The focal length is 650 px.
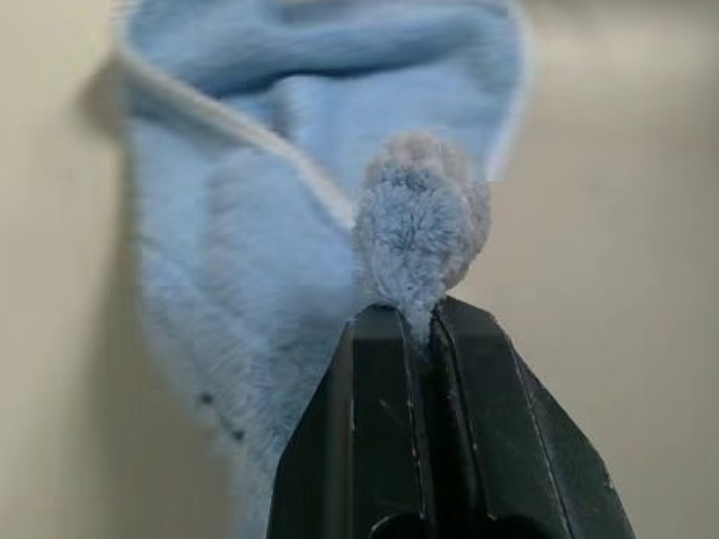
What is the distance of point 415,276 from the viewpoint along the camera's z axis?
88 millimetres

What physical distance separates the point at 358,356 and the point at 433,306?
17mm

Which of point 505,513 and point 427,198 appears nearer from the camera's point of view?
point 505,513

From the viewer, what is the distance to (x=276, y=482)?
2.53 inches

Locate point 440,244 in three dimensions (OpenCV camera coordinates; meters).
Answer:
(0.011, -0.003, 0.088)

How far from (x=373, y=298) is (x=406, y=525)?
0.039 m

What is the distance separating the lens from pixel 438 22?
0.324m

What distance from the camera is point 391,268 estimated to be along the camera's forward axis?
89 mm

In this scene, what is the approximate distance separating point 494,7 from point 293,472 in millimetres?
336

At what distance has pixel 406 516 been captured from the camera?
2.24 inches

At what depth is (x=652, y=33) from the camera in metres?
0.335

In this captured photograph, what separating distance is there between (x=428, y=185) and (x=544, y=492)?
0.044 meters

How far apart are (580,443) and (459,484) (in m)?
0.015

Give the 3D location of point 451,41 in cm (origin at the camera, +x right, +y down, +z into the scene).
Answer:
(4.5, -11.3, 31.7)

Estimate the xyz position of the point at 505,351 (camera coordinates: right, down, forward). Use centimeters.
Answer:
(1.7, 1.0, 7.6)

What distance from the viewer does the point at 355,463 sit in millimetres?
61

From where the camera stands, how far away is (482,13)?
338 mm

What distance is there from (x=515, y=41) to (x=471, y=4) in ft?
0.138

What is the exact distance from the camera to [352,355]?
7.5cm

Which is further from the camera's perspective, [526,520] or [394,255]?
[394,255]
